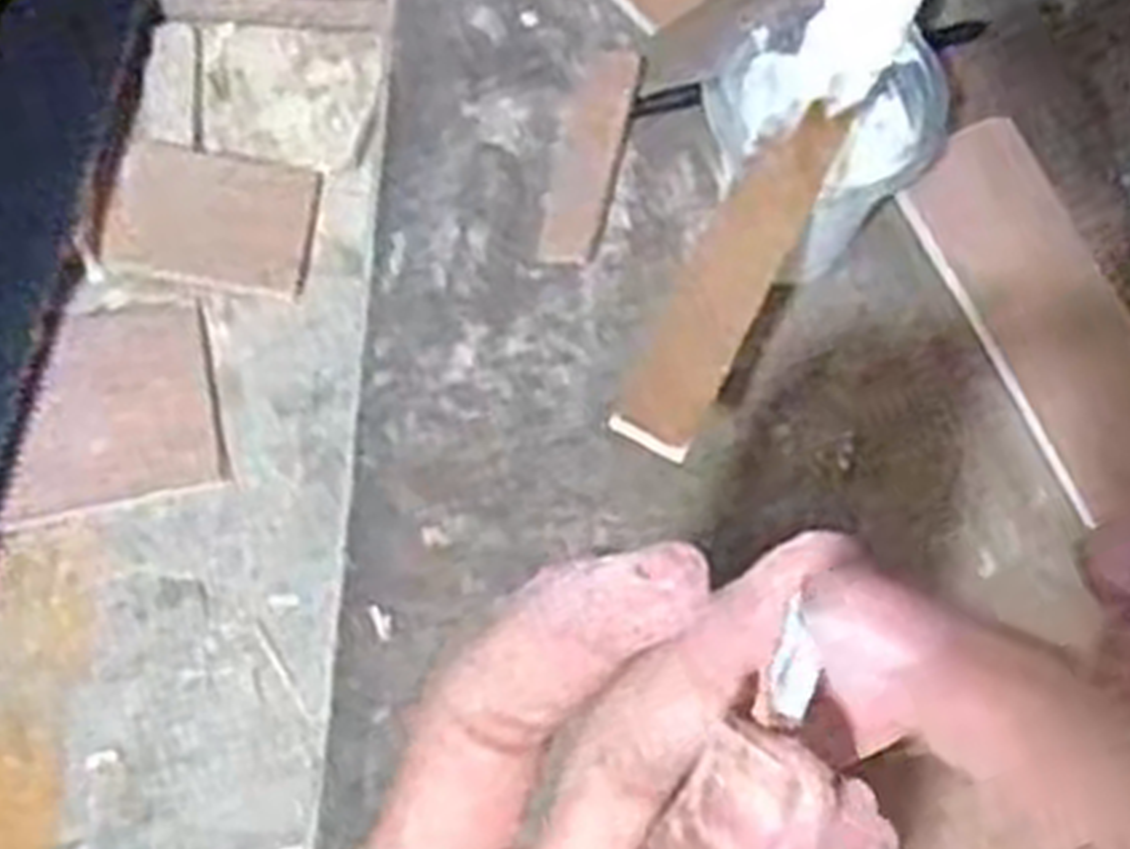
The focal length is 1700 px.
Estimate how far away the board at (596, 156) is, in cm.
59.2
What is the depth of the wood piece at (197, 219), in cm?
63.0
